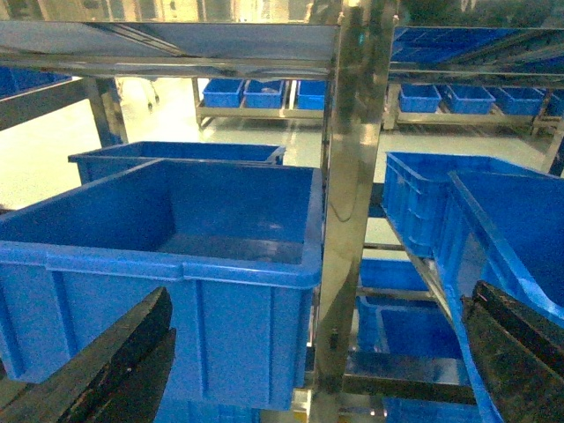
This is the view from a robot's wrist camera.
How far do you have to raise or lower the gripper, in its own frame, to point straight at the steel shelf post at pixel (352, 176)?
54 mm down
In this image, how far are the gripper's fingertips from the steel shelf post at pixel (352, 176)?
218 mm
